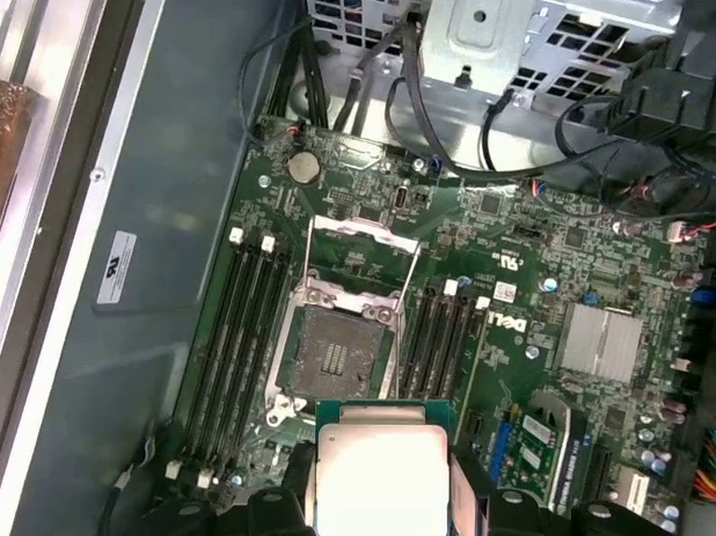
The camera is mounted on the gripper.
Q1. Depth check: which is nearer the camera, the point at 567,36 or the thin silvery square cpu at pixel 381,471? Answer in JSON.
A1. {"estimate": "thin silvery square cpu at pixel 381,471"}

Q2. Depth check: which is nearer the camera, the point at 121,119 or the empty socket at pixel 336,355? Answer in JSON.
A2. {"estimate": "point at 121,119"}

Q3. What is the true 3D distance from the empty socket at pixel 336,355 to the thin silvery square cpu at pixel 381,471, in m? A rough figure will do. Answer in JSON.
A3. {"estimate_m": 0.14}

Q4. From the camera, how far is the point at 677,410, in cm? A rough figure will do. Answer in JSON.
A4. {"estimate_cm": 28}

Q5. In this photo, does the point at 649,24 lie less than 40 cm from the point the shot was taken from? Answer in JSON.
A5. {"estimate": true}

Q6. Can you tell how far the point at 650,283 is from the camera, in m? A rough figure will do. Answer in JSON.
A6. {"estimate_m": 0.29}

